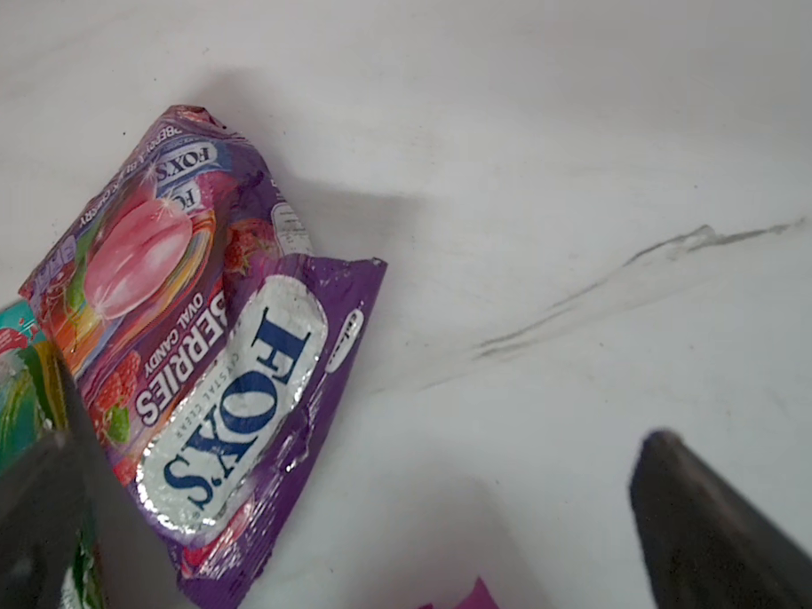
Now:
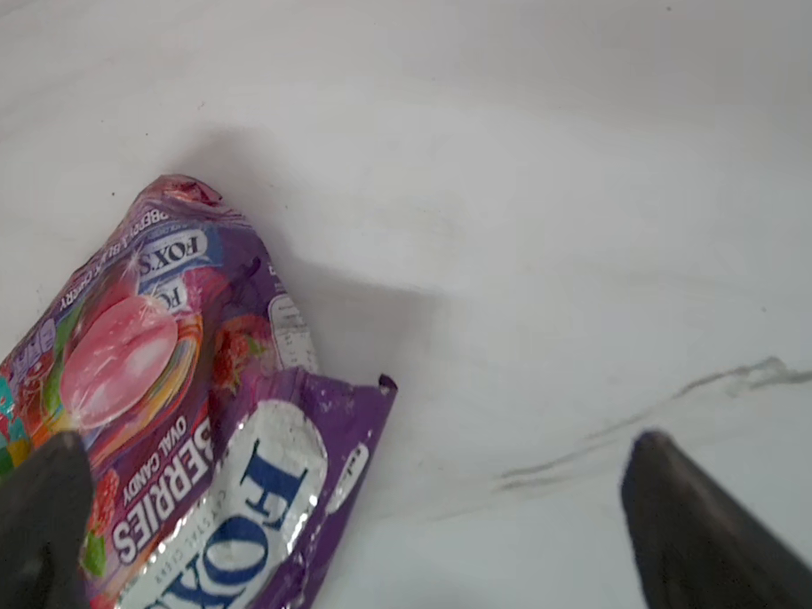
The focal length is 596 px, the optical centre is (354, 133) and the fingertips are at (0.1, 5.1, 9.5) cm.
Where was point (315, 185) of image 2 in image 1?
[310, 112]
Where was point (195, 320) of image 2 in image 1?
[208, 214]
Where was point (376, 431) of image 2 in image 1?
[369, 301]
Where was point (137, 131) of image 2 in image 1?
[146, 78]
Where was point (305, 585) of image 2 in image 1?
[309, 442]
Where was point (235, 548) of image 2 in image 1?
[249, 398]
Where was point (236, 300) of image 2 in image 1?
[243, 205]
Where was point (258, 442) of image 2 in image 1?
[267, 309]
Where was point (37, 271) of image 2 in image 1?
[49, 211]
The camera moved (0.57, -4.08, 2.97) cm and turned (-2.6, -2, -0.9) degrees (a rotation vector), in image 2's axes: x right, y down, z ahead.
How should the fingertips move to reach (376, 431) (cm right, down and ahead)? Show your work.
Same point in image 1: (369, 301)
Lens distortion: small
With the camera's turn undone = (369, 301) rotated by (2.6, 2, 0.9) degrees = (387, 273)
Shift in y = 273 - 431 = -158 px
Pixels from centre = 273 - 133 = 140 px
Depth = (focal length * move down - pixels from centre * move ahead) / shift = (596 * (-4.08) - 140 * 2.97) / (-158) = (-2431.68 - 415.8) / (-158) = -2847.48 / (-158) = 18.0 cm
Right of the camera ~ 0.7 cm
Down from the camera ~ 8.4 cm
From the fingertips = (right, down, depth) - fingertips = (0.7, 8.4, 18.0) - (0.1, 5.1, 9.5) = (0.6, 3.3, 8.5) cm
Between the fingers? no
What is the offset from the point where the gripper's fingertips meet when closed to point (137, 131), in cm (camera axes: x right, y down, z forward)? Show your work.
Same point in image 1: (146, 78)
Lens distortion: small
With the camera's turn undone = (146, 78) rotated by (2.6, 2, 0.9) degrees = (169, 48)
Shift in y = 48 - 131 = -83 px
Pixels from centre = 48 - 133 = -85 px
Depth = (focal length * move down - pixels from centre * move ahead) / shift = (596 * (-4.08) - (-85) * 2.97) / (-83) = (-2431.68 - (-252.45)) / (-83) = -2179.23 / (-83) = 26.3 cm
Right of the camera = (x - centre x) * depth / focal length = (137 - 354) * 26.3 / 596 = -9.6 cm
Down from the camera = (y - centre y) * depth / focal length = (131 - 133) * 26.3 / 596 = -0.1 cm
From the fingertips = (right, down, depth) - fingertips = (-9.6, -0.1, 26.3) - (0.1, 5.1, 9.5) = (-9.7, -5.2, 16.8) cm
Between the fingers? no
